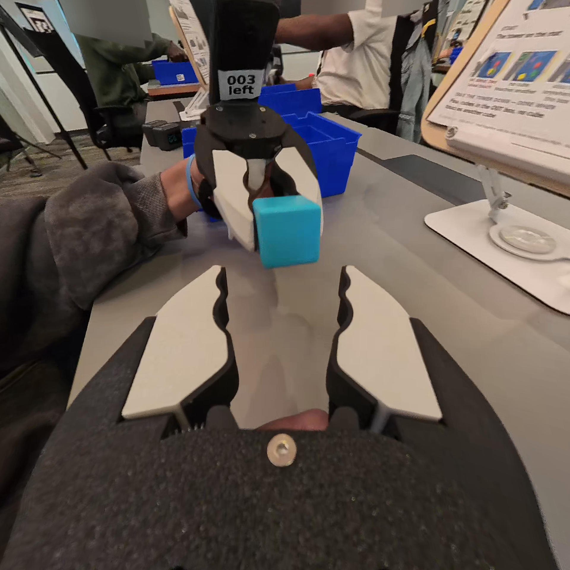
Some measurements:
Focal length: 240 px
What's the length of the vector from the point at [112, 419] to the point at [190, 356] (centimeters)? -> 2.3 cm
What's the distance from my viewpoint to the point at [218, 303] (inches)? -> 3.8 in
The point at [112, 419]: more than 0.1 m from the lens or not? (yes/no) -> no
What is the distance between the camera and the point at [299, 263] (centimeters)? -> 17.5 cm
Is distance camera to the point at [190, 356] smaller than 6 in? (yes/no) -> yes
